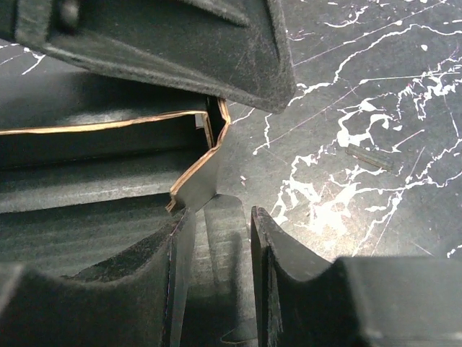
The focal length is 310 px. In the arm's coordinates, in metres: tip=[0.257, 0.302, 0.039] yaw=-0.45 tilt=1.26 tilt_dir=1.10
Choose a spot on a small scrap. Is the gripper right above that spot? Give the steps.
Small scrap: at (369, 157)
Going straight down, the gripper lands at: (219, 225)
Error right in the image ≈ 0.092 m
Error up in the image ≈ 0.042 m
Image right, in the arm's axes = (cos(yaw), sin(yaw)) = (cos(-0.45), sin(-0.45)) = (0.900, -0.435)
Image up, in the arm's axes = (-sin(yaw), cos(yaw)) = (0.435, 0.900)
Move = error right · image right + error up · image up = 0.092 · (0.900, -0.435) + 0.042 · (0.435, 0.900) = (0.101, -0.002) m
Goal = tip + move = (0.257, 0.302) + (0.101, -0.002) = (0.358, 0.300) m
Distance to move = √(0.101² + (-0.002)²) = 0.101 m
Lined up (within 0.02 m)? 0.101 ≥ 0.02, so no
